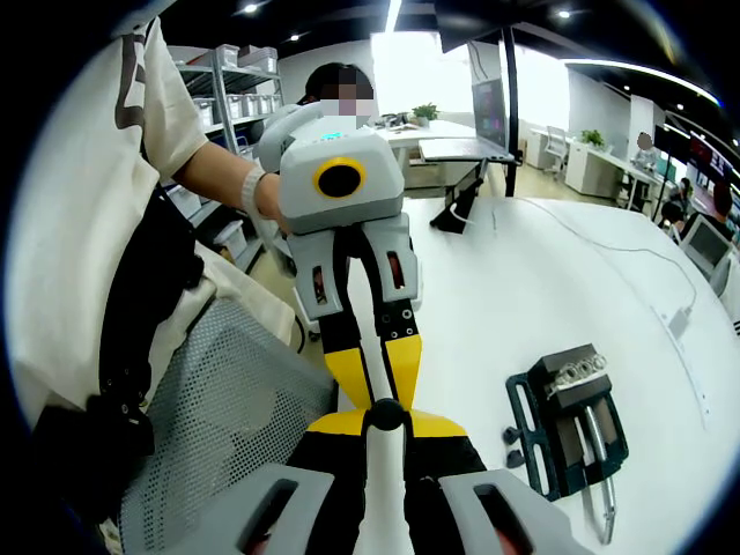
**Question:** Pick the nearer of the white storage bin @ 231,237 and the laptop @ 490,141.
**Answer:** the laptop

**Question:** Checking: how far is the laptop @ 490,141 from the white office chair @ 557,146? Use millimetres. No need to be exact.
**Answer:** about 3770 mm

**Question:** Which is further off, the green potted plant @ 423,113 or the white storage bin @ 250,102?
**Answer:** the green potted plant

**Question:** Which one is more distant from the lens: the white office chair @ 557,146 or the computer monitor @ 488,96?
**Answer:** the white office chair

